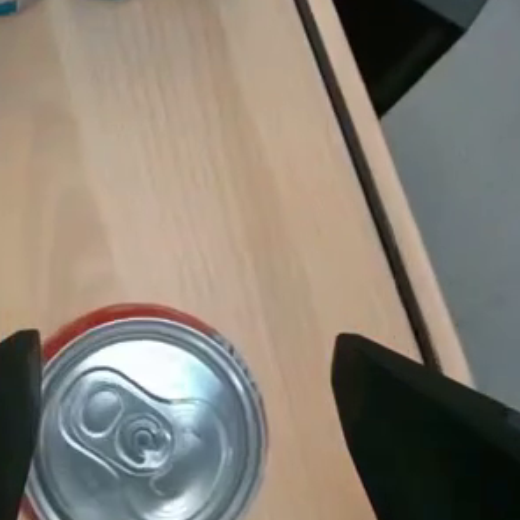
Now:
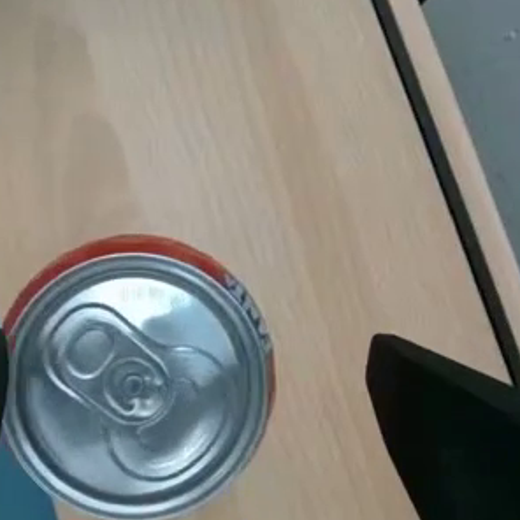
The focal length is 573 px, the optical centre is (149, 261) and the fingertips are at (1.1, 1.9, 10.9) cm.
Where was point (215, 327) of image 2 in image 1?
[212, 379]
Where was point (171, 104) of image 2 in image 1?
[152, 184]
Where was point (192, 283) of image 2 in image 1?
[187, 342]
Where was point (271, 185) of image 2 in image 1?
[240, 261]
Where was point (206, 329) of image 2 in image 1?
[204, 382]
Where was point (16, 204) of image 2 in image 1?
[3, 274]
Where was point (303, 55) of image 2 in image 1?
[272, 149]
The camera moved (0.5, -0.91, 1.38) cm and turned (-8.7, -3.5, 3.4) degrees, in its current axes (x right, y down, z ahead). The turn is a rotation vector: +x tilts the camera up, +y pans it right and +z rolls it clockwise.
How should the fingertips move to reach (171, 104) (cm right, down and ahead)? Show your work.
Match in image 1: (152, 184)
Lens distortion: small
With the camera's turn undone = (152, 184) rotated by (8.7, 3.5, -3.4) degrees = (180, 92)
Shift in y = 92 - 104 = -12 px
Pixels from centre = 92 - 261 = -169 px
Depth = (focal length * move down - pixels from centre * move ahead) / shift = (573 * (-0.91) - (-169) * 1.38) / (-12) = (-521.43 - (-233.22)) / (-12) = -288.21 / (-12) = 24.0 cm
Right of the camera = (x - centre x) * depth / focal length = (171 - 149) * 24.0 / 573 = 0.9 cm
Down from the camera = (y - centre y) * depth / focal length = (104 - 261) * 24.0 / 573 = -6.6 cm
Offset = (right, down, depth) - fingertips = (0.9, -6.6, 24.0) - (1.1, 1.9, 10.9) = (-0.2, -8.5, 13.1) cm
Between the fingers? no
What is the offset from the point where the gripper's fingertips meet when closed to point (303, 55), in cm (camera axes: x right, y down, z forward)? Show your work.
Match in image 1: (272, 149)
Lens distortion: small, but the point shifts too little to triangulate reliably
Estimated depth ~ 24.6 cm
Right of the camera = (x - centre x) * depth / focal length = (303 - 149) * 24.6 / 573 = 6.6 cm
Down from the camera = (y - centre y) * depth / focal length = (55 - 261) * 24.6 / 573 = -8.8 cm
Offset = (right, down, depth) - fingertips = (6.6, -8.8, 24.6) - (1.1, 1.9, 10.9) = (5.5, -10.7, 13.7) cm
Between the fingers? no
